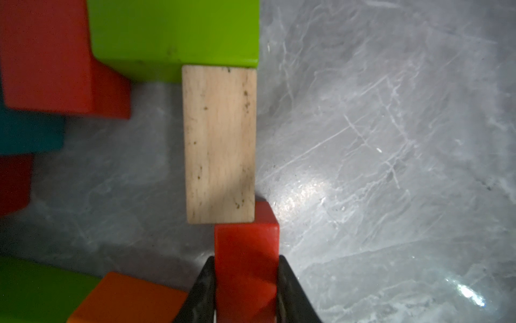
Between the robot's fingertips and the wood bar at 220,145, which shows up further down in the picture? the robot's fingertips
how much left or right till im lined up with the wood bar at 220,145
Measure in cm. 1.3 cm left
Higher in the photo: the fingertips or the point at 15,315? the fingertips
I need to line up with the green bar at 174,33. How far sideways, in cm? 2.8 cm left
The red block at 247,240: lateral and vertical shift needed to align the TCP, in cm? 0.2 cm left / 2.4 cm up
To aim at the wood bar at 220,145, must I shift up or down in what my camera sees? up
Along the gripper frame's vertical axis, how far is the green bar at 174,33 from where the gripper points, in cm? 9.8 cm up
